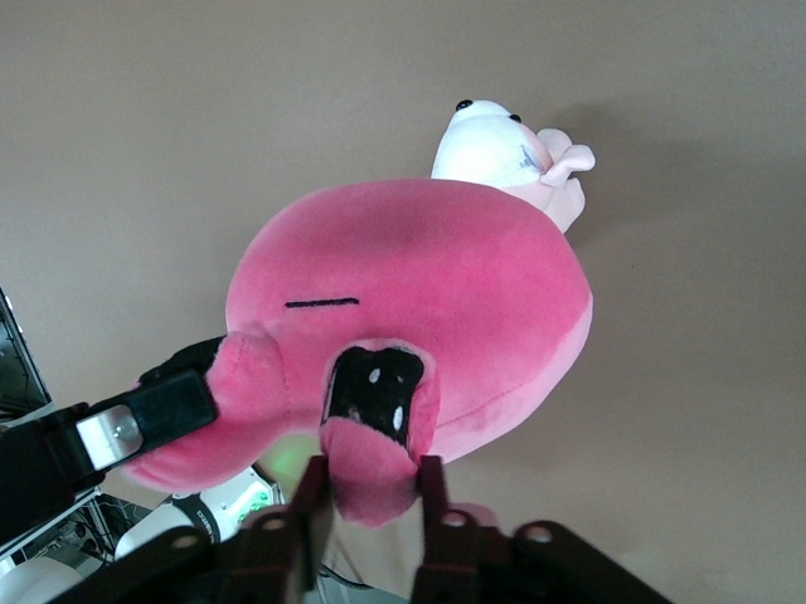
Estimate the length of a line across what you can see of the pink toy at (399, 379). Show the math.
Real size: about 12.1 cm
Edges: (231, 286), (501, 435)
Size in pixels = sqrt((501 - 231)^2 + (435 - 286)^2) = 308 px
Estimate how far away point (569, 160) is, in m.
0.363
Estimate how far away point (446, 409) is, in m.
0.173
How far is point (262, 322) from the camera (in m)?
0.176
